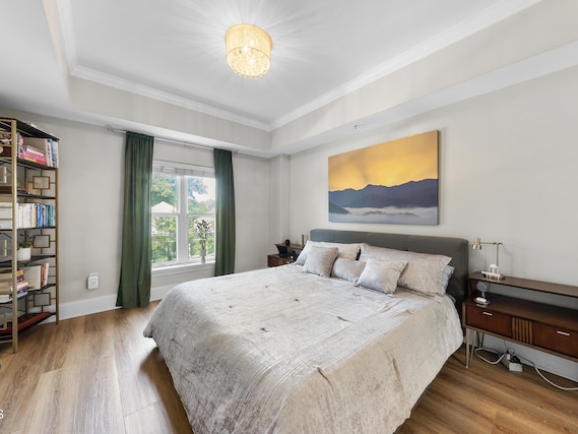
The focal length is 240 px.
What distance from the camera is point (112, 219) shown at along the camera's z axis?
3344mm

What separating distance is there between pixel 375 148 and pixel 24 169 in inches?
162

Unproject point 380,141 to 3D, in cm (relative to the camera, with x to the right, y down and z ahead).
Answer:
(118, -96, 307)

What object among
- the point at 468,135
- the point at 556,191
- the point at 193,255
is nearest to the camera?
the point at 556,191

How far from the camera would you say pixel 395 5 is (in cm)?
175

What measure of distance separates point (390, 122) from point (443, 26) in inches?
42.0

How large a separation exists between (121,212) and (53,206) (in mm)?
670

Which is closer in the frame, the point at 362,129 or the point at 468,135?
the point at 468,135

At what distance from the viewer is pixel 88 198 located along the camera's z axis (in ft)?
10.4

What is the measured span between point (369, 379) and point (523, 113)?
99.1 inches

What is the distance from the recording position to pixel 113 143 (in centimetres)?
331

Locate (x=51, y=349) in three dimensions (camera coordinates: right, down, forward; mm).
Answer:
(-2247, 1252, 2374)

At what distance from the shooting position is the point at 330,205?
3701 mm

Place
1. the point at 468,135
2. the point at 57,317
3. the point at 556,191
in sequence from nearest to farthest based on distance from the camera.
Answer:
1. the point at 556,191
2. the point at 468,135
3. the point at 57,317

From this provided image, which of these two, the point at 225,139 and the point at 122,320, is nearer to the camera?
the point at 122,320

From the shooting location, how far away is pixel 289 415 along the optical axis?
95 centimetres

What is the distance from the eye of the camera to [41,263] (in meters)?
2.90

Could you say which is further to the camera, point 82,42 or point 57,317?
point 57,317

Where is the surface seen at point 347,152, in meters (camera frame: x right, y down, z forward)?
(0.85, -0.91, 3.43)

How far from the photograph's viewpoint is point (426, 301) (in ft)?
6.51

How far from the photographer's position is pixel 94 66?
257 cm

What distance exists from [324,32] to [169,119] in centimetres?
220

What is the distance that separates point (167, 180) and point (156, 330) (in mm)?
2348
